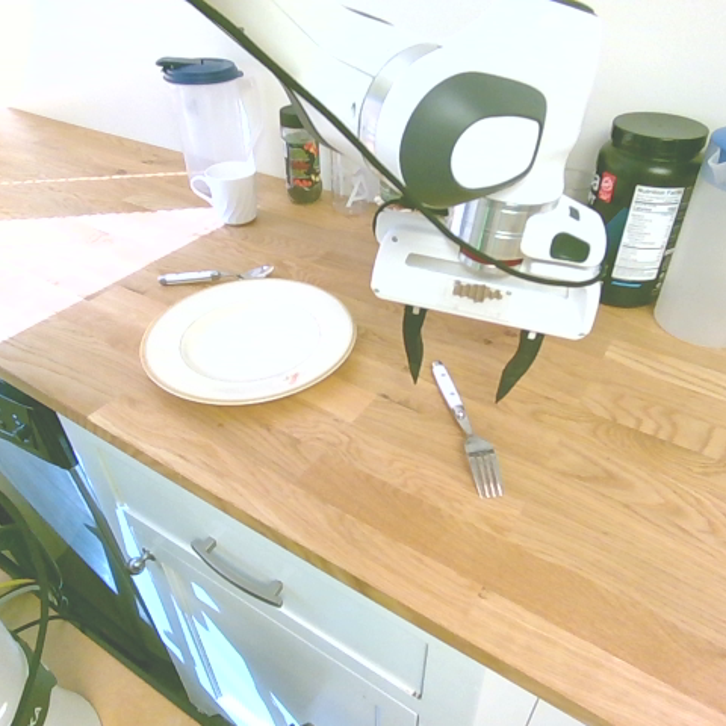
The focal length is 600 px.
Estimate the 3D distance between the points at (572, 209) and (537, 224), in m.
0.050
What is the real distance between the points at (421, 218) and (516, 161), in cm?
13.4
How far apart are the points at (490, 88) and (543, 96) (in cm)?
4.7
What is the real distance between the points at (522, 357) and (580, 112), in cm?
22.1
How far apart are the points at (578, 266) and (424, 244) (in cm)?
12.6
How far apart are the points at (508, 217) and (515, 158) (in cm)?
7.0
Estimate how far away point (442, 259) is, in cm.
51.0
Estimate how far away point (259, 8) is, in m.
0.360
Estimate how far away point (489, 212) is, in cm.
44.6
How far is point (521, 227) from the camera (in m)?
0.449
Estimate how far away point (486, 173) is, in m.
0.375
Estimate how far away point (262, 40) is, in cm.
37.6
